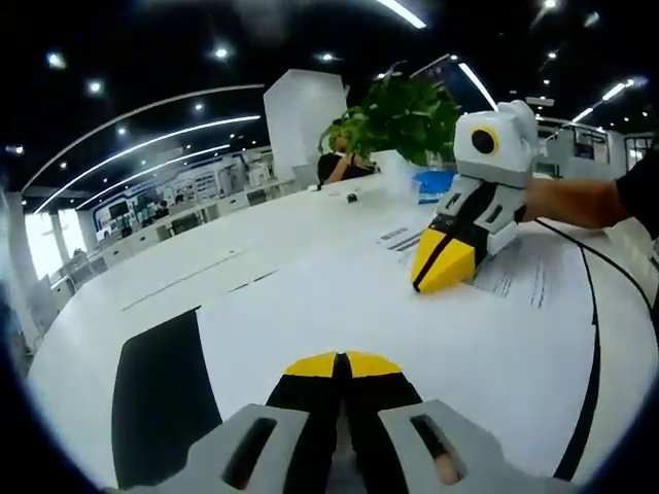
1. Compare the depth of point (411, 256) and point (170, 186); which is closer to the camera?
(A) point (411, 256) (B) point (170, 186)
(A)
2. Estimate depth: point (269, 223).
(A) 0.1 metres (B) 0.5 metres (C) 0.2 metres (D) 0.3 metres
(B)
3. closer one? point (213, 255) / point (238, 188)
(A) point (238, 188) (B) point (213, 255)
(B)
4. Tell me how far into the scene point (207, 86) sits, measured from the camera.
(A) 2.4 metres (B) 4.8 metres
(A)
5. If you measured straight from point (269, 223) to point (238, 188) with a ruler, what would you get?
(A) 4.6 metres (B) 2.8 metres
(B)
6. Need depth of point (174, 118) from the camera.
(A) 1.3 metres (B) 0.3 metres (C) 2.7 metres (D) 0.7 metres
(C)
